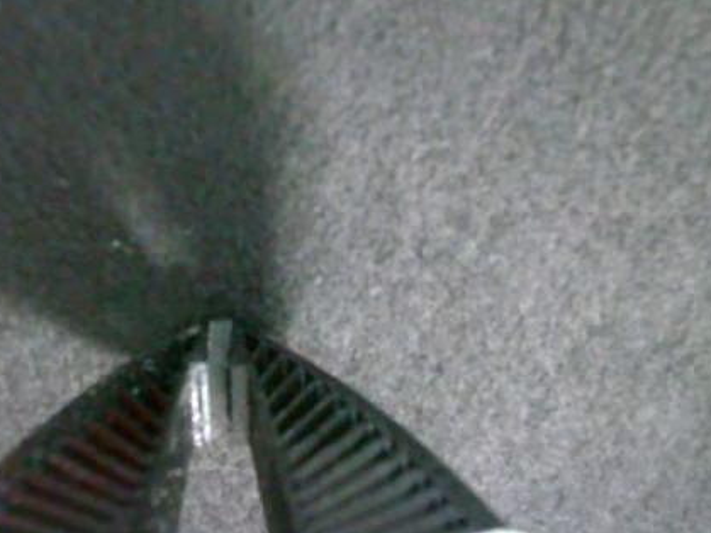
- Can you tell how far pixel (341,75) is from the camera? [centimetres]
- Approx. 13.0 cm
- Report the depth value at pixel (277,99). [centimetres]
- Approx. 13.1 cm
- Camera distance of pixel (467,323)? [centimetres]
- Approx. 14.9 cm
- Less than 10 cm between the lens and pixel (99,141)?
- No
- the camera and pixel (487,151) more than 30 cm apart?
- No
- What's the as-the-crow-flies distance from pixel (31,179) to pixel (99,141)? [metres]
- Approx. 0.015 m
